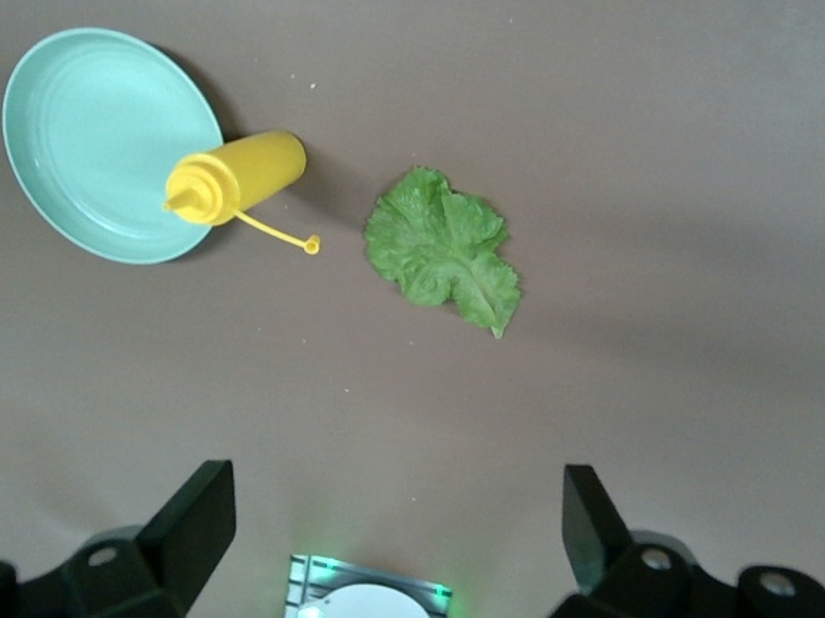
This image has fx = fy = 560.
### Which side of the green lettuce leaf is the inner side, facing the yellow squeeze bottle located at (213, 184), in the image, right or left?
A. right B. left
B. left

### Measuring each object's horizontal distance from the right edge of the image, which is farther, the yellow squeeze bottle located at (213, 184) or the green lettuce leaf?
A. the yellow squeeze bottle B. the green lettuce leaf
A. the yellow squeeze bottle

